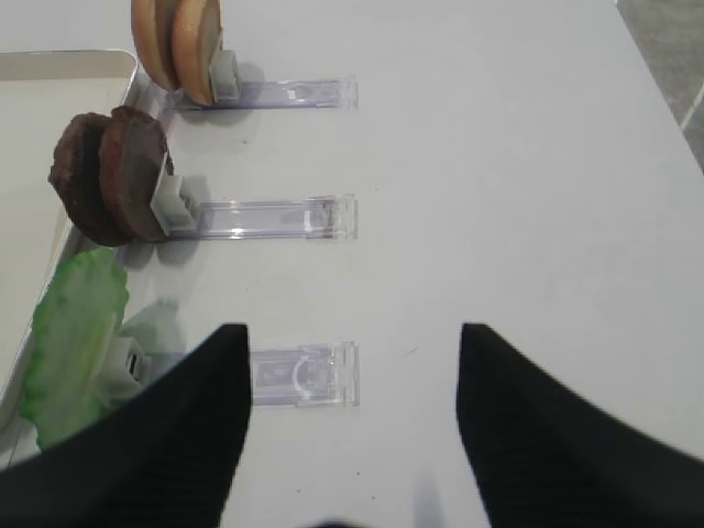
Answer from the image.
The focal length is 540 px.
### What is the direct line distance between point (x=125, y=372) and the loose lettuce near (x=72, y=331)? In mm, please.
36 mm.

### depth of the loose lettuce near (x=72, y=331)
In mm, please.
243 mm.

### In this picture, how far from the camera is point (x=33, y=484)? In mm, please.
59 mm.

